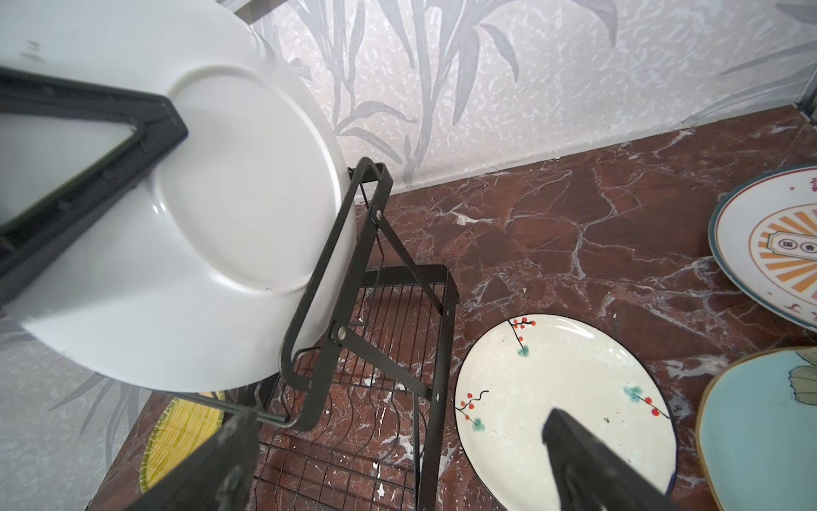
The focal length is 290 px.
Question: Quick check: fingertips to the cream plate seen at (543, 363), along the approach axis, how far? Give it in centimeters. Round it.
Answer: 19 cm

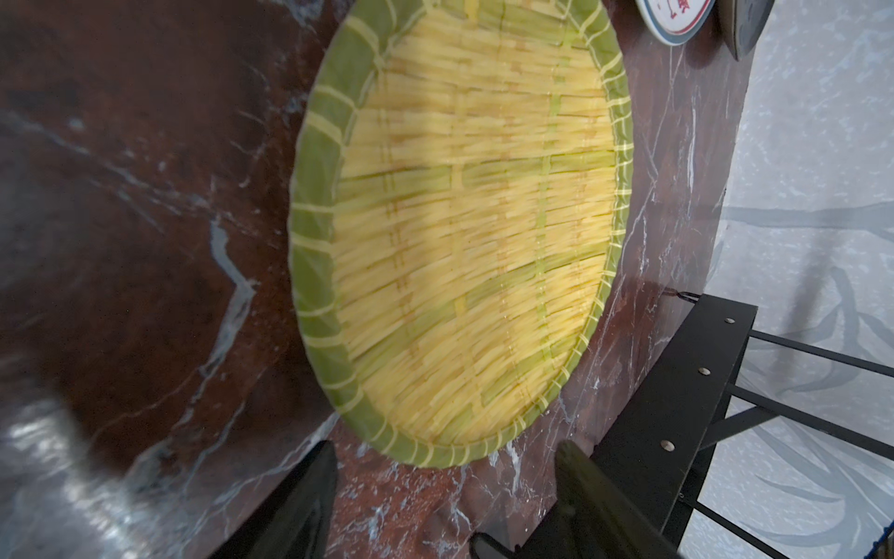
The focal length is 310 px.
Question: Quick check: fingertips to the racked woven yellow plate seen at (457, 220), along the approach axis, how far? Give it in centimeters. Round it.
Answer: 5 cm

